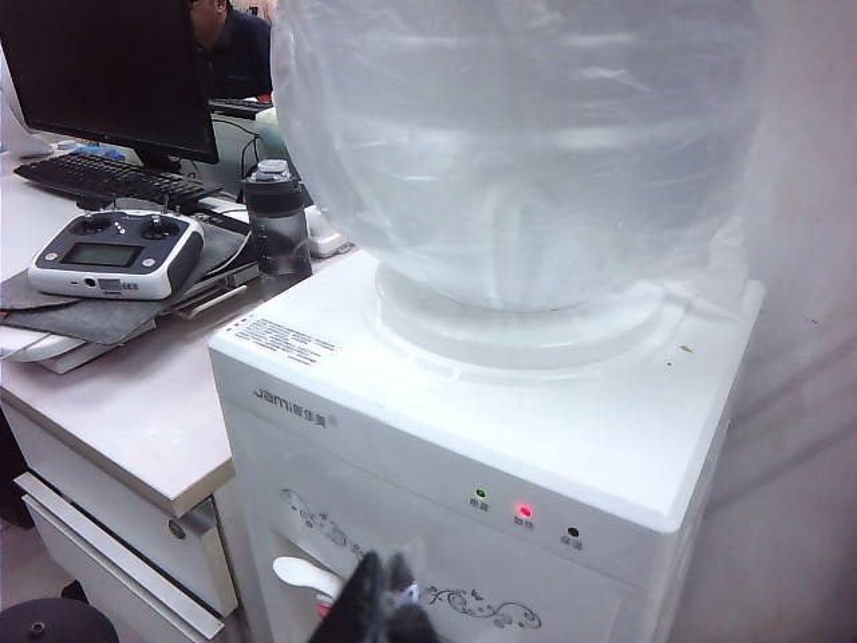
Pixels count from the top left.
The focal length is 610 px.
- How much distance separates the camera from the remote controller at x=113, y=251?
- 74.2 cm
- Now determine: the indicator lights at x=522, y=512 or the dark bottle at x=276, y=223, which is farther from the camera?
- the dark bottle
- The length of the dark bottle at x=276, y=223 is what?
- 14.6 cm
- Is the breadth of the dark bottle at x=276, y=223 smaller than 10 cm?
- yes
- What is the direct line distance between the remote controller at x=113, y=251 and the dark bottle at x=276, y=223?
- 19.7 cm
